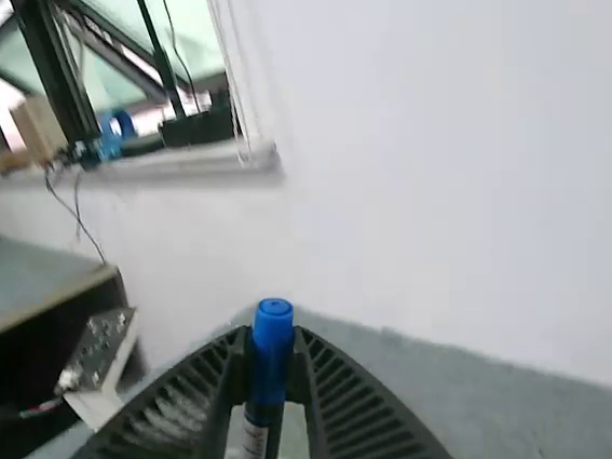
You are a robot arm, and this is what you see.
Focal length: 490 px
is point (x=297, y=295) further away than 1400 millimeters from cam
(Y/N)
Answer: N
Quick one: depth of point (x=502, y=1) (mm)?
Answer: 439 millimeters
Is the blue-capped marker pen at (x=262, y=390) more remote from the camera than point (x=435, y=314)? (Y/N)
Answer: N
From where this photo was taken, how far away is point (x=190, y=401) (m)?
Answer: 0.096 meters
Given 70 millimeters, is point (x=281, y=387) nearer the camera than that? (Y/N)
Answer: N
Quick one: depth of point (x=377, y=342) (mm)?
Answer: 678 millimeters
